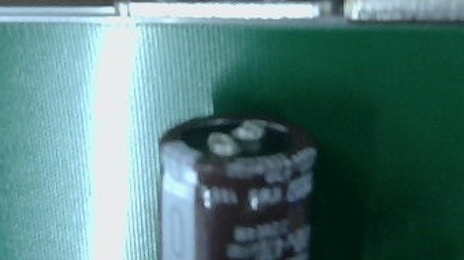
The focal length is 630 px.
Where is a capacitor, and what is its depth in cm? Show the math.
Position in the image: (236, 174)
Edge pixels: (161, 257), (307, 258)
Size in pixels = √((307 - 161)² + (258 - 257)²) = 146 px
Actual size ≈ 2.9 cm
Depth = focal length × actual size / size in pixels = 630 × 2.9 / 146 = 12.5 cm
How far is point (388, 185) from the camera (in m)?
0.14
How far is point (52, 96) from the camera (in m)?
0.16
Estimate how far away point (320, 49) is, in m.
0.13
